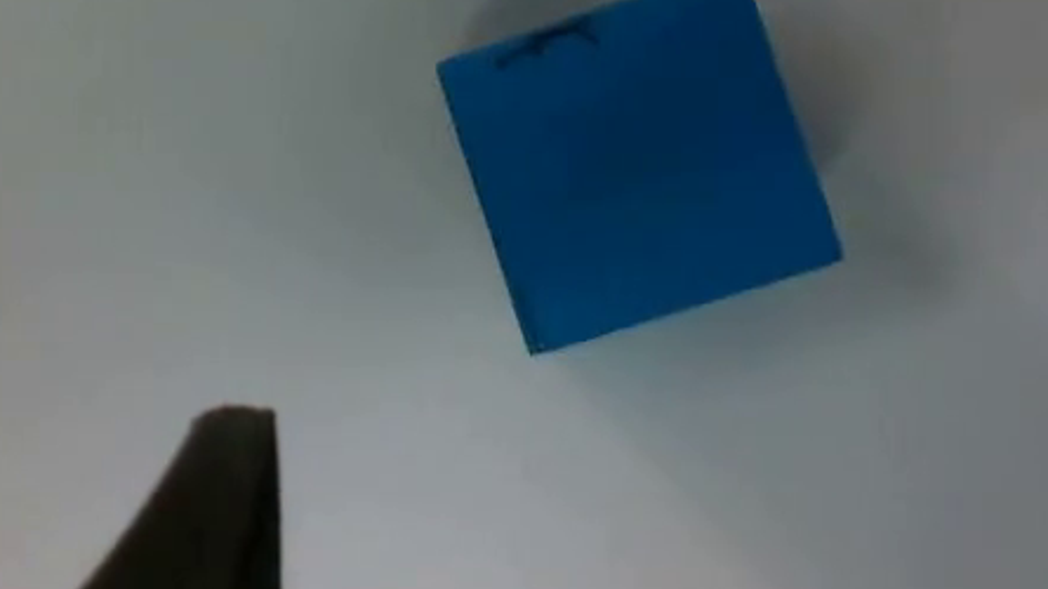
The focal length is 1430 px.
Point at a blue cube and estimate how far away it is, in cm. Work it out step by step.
Location: (648, 184)
Edge pixels: (483, 212), (792, 110)
Size in the image = √((792 − 483)² + (212 − 110)²) = 325 px
Physical size ≈ 4.9 cm
Distance from the camera = focal length × physical size ÷ size in the image = 1430 × 4.9 ÷ 325 = 21.6 cm
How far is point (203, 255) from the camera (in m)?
0.272
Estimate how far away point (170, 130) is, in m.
0.274
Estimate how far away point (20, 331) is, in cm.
27.4
